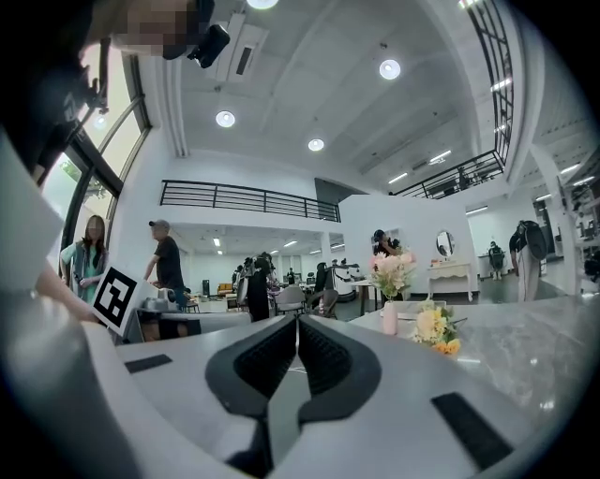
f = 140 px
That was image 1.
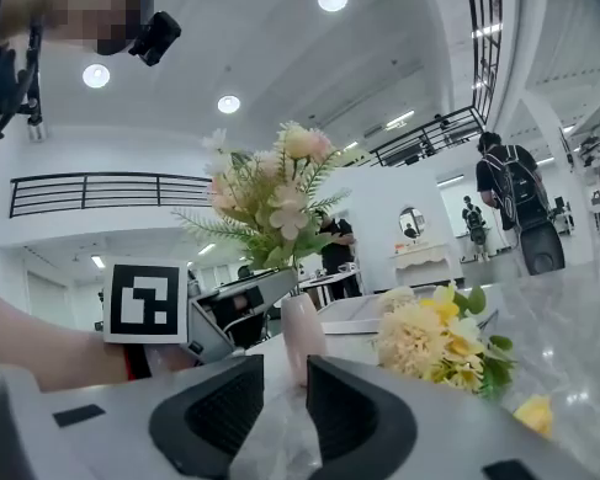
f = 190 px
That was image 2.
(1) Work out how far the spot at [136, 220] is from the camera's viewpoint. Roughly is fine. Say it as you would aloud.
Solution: two hundred fifty-eight centimetres
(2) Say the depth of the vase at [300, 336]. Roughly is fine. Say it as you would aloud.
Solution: twenty-one centimetres
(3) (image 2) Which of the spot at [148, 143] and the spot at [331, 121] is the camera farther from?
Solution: the spot at [331, 121]
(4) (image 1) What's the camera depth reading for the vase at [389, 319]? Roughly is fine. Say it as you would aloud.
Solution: forty-two centimetres
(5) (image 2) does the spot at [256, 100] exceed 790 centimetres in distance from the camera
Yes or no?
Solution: no
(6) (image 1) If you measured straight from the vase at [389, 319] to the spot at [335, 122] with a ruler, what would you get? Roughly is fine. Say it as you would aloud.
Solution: five hundred fifty-five centimetres
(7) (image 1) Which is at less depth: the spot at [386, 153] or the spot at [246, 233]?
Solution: the spot at [246, 233]
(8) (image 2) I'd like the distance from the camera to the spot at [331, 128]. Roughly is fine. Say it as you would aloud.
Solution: six hundred fifty centimetres
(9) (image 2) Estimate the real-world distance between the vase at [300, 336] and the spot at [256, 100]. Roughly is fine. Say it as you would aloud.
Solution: six hundred seven centimetres
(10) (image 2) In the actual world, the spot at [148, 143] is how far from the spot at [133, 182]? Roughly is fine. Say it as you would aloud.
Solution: one hundred twenty-three centimetres
